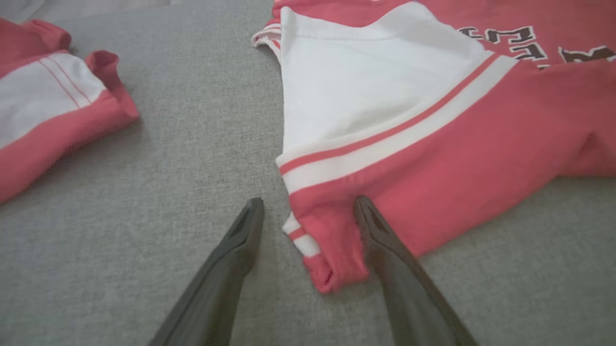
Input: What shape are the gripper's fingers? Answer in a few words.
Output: Long and narrow, tapering toward the tips
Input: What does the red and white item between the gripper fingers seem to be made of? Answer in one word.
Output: Fabric
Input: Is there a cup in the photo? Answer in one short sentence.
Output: No, there is no cup in view.
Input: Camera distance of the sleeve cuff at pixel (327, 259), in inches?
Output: About 3 inches.
